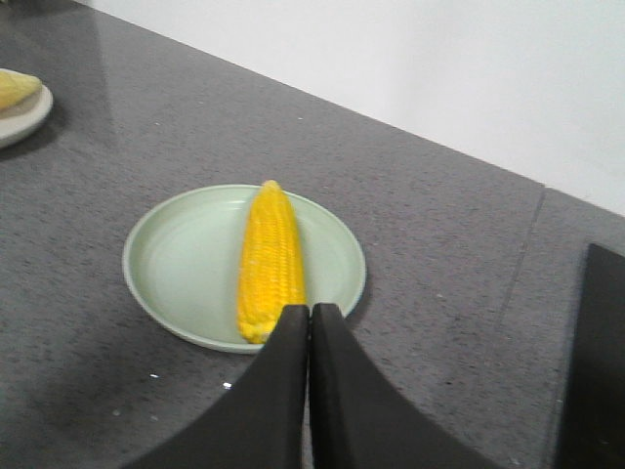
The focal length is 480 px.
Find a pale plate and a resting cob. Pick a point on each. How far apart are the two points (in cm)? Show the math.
Pale plate: at (183, 248), depth ≈ 40.2 cm
Resting cob: at (271, 269), depth ≈ 35.7 cm
Offset across the image ≈ 7.8 cm
Depth offset = 40.2 - 35.7 = 4.5 cm
Total distance = sqrt(offset across the image^2 + depth offset^2) = sqrt(7.8^2 + 4.5^2) = 9.0 cm
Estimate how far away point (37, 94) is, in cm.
55.7
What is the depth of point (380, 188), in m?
0.540
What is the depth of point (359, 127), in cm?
66.4
